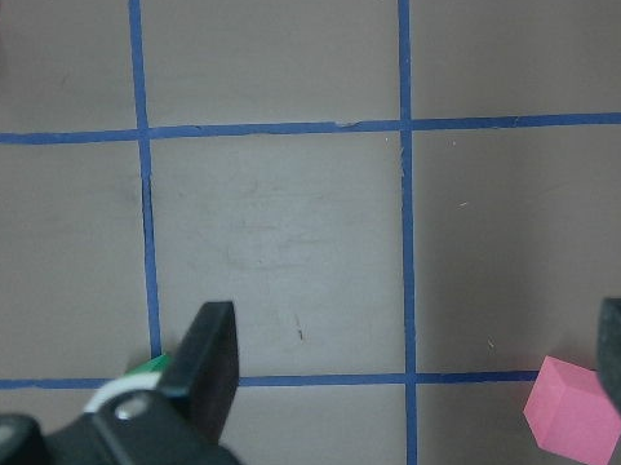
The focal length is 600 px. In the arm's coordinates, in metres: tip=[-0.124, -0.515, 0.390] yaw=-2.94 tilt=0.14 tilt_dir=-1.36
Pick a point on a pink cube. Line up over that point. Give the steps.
Pink cube: at (576, 412)
Going straight down, the gripper lands at: (397, 179)
Error right in the picture ≈ 0.146 m
Error up in the picture ≈ -0.191 m
Picture right, in the arm's axes = (cos(yaw), sin(yaw)) = (cos(-2.94), sin(-2.94)) = (-0.980, -0.200)
Picture up, in the arm's axes = (-sin(yaw), cos(yaw)) = (0.200, -0.980)
Move = error right × picture right + error up × picture up = 0.146 × (-0.980, -0.200) + (-0.191) × (0.200, -0.980) = (-0.181, 0.158) m
Goal = tip + move = (-0.124, -0.515) + (-0.181, 0.158) = (-0.305, -0.357) m
Length of the move = √((-0.181)² + 0.158²) = 0.240 m
Already lined up (within 0.02 m)? 0.240 ≥ 0.02, so no
